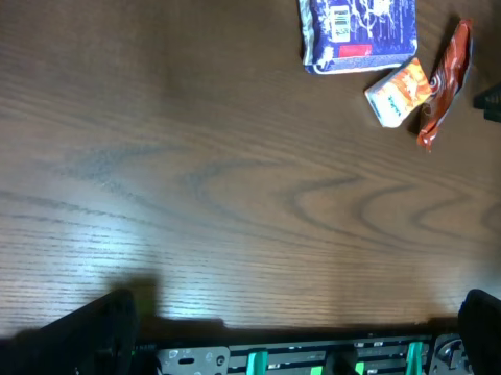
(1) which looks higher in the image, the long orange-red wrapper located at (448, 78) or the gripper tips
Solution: the long orange-red wrapper located at (448, 78)
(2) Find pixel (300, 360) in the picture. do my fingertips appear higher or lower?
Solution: higher
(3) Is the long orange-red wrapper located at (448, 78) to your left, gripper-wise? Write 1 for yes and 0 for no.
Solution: 0
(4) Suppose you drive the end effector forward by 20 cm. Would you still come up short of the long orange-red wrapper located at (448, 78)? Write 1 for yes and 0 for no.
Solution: 1
